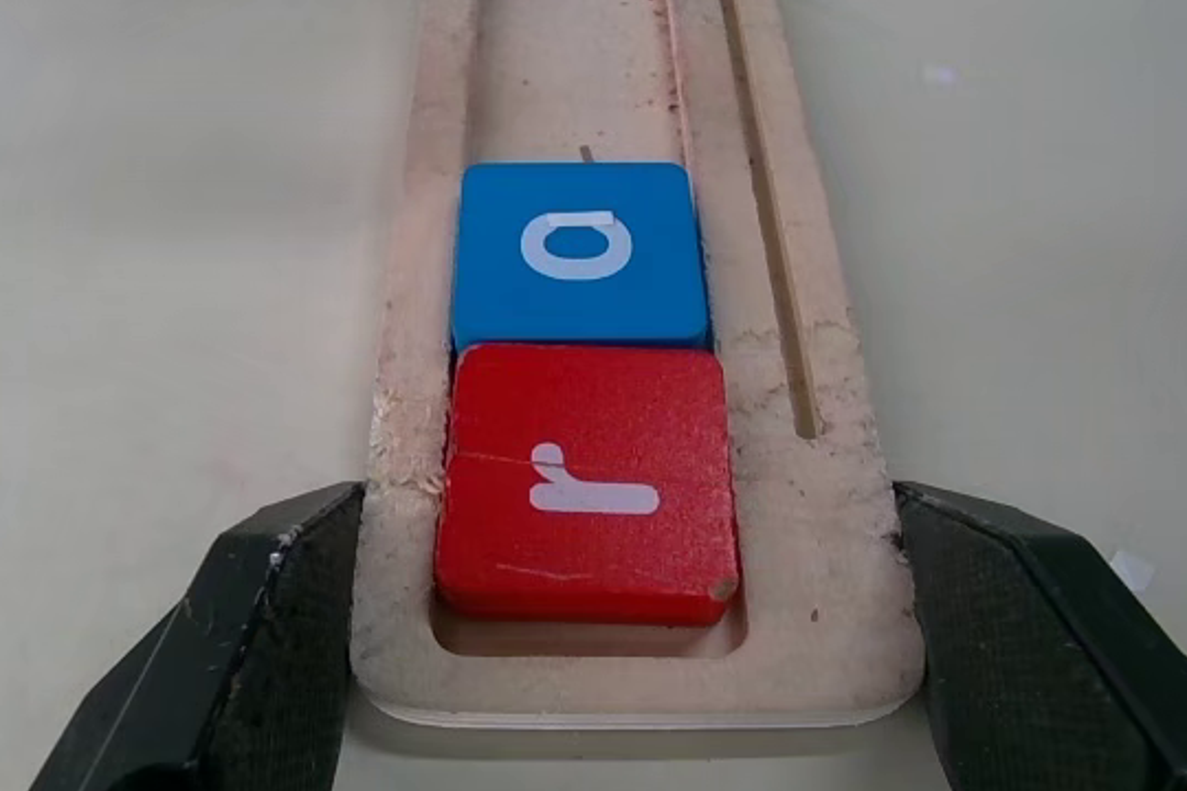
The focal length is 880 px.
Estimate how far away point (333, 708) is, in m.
0.083
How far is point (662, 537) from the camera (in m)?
0.086
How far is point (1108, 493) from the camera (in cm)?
9.8
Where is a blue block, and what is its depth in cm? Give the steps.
Location: (579, 253)
Opposite edges: (457, 257), (701, 252)
Apparent span = √((701 − 457)² + (257 − 252)²) = 244 px
Real span ≈ 3.0 cm
Depth = focal length × real span / apparent span = 880 × 3.0 / 244 = 10.8 cm
